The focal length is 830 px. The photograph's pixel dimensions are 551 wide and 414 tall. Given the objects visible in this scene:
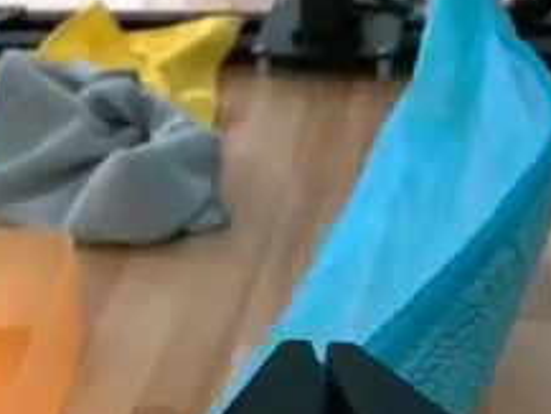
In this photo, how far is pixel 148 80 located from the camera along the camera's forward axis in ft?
2.329

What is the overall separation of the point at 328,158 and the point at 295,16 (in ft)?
0.710

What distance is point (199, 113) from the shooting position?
2.261 feet

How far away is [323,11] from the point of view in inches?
29.12

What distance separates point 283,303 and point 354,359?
0.411m

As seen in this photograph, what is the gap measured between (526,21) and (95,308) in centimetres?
44.3

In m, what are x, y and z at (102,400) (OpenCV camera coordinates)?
(-0.096, 0.108, 0.453)

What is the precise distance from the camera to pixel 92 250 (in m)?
0.562

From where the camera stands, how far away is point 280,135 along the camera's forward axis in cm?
66.7

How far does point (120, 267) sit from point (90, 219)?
1.55 inches

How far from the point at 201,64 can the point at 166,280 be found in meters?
0.278

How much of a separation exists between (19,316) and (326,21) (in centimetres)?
39.0

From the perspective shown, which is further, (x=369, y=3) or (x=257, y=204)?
(x=369, y=3)

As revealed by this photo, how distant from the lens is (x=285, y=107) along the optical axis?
27.60 inches

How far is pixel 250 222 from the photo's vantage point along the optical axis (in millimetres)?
576

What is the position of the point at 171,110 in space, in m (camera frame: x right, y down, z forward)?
(-0.078, -0.071, 0.613)

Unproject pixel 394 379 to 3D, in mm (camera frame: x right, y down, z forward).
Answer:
(13, 19, 92)

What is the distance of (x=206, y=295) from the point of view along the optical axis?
517 millimetres

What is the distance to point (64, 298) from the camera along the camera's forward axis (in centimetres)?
45.3
